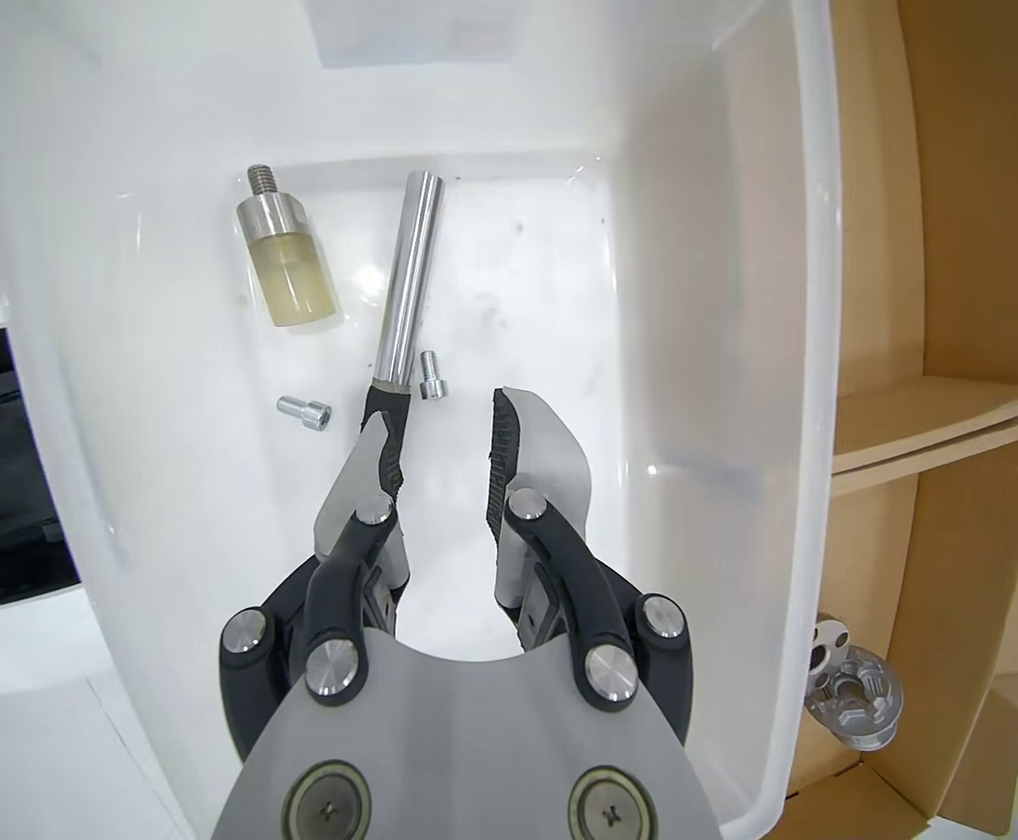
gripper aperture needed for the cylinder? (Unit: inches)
1.0 in

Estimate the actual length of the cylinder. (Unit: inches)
2.5 in

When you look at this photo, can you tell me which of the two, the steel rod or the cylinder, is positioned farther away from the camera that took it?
the steel rod

